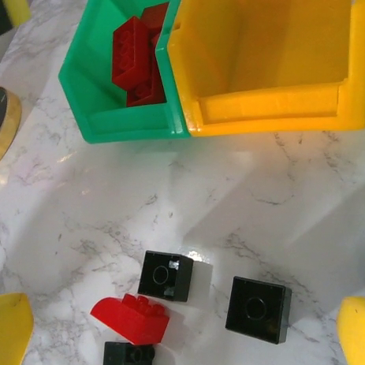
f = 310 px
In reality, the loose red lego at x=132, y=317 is 3.0 cm wide.
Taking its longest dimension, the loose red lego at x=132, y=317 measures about 5.3 cm.
